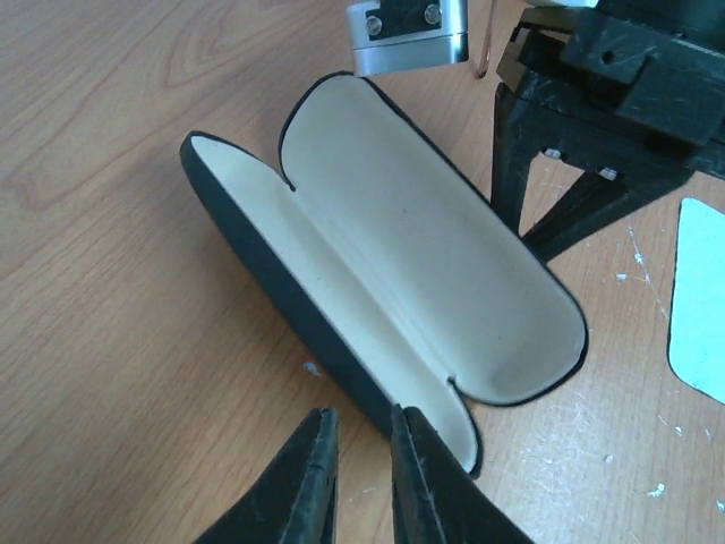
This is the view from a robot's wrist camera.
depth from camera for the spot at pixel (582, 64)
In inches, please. ~4.5 inches.
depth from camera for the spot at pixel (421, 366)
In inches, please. ~7.3 inches.
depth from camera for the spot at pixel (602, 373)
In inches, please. ~8.3 inches.
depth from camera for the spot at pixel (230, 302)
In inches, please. ~7.3 inches.
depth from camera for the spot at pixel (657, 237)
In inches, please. ~10.3 inches.
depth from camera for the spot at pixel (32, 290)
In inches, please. ~6.7 inches.
